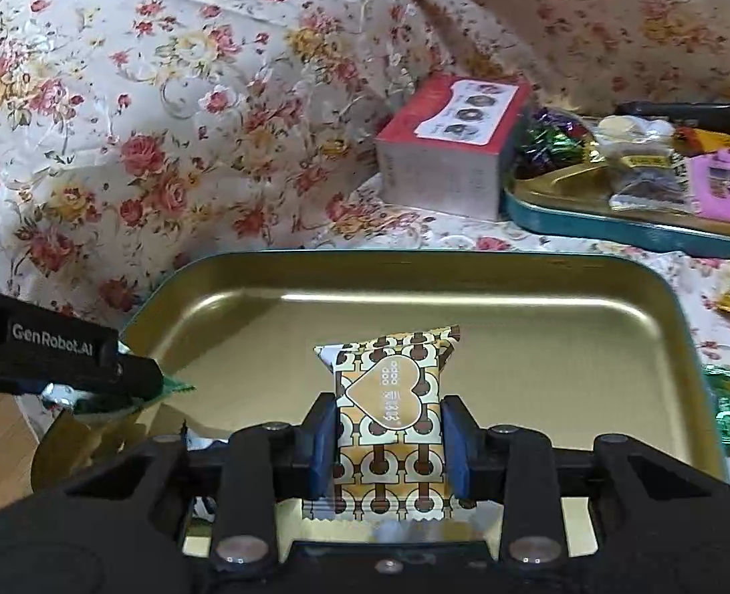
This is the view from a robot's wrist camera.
[INFO] camera depth of the gold heart-printed packet at column 387, row 401: 5in
[INFO] camera depth of the point at column 334, row 182: 17in
[INFO] depth of the point at column 652, row 16: 13in
[INFO] point-to-point distance the gold heart-printed packet at column 387, row 401–the point at column 334, row 182: 13in
[INFO] the point at column 57, row 428 camera depth: 8in
